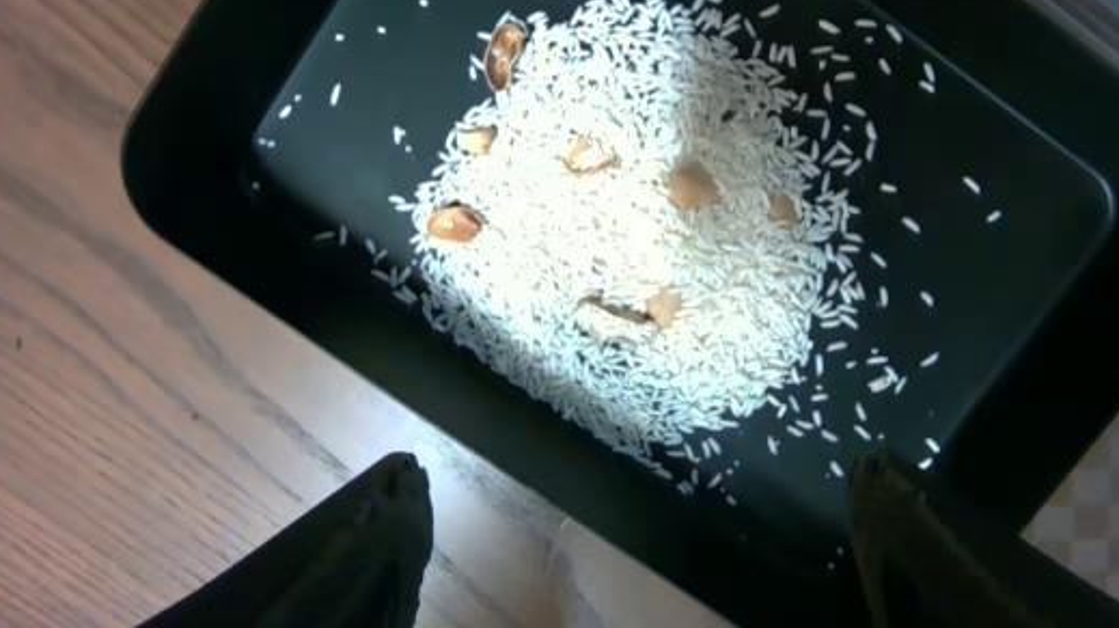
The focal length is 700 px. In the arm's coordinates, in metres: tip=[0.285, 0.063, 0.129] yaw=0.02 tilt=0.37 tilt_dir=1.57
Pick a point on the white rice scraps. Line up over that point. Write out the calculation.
White rice scraps: pixel (652, 262)
Spot straight below the gripper: (628, 308)
Error right in the picture ≈ 0.007 m
Error up in the picture ≈ 0.016 m
Picture right, in the arm's axes = (cos(yaw), sin(yaw)) = (cos(0.02), sin(0.02)) = (1.000, 0.020)
Picture up, in the arm's axes = (-sin(yaw), cos(yaw)) = (-0.020, 1.000)
Move = error right * picture right + error up * picture up = 0.007 * (1.000, 0.020) + 0.016 * (-0.020, 1.000) = (0.007, 0.016) m
New position = tip + move = (0.285, 0.063) + (0.007, 0.016) = (0.292, 0.079) m
Distance to move = sqrt(0.007^2 + 0.016^2) = 0.017 m
Lined up before moving (within 0.02 m)? 0.017 < 0.02, so yes
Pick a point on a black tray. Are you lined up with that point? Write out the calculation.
Black tray: pixel (1107, 303)
Spot straight below the gripper: (628, 308)
Error right in the picture ≈ 0.151 m
Error up in the picture ≈ 0.006 m
Picture right, in the arm's axes = (cos(yaw), sin(yaw)) = (cos(0.02), sin(0.02)) = (1.000, 0.020)
Picture up, in the arm's axes = (-sin(yaw), cos(yaw)) = (-0.020, 1.000)
Move = error right * picture right + error up * picture up = 0.151 * (1.000, 0.020) + 0.006 * (-0.020, 1.000) = (0.151, 0.009) m
New position = tip + move = (0.285, 0.063) + (0.151, 0.009) = (0.436, 0.072) m
Distance to move = sqrt(0.151^2 + 0.009^2) = 0.151 m
Lined up (within 0.02 m)? 0.151 >= 0.02, so no
